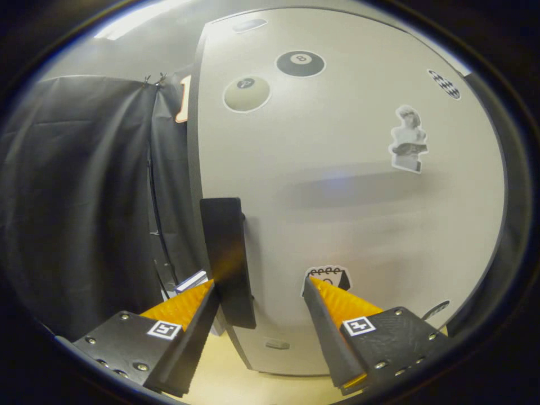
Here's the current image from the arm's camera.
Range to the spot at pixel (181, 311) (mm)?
82 mm.
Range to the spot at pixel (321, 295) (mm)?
105 mm.
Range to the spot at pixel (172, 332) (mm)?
56 mm.
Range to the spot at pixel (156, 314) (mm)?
73 mm.
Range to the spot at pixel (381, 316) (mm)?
64 mm.
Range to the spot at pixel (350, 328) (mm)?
61 mm.
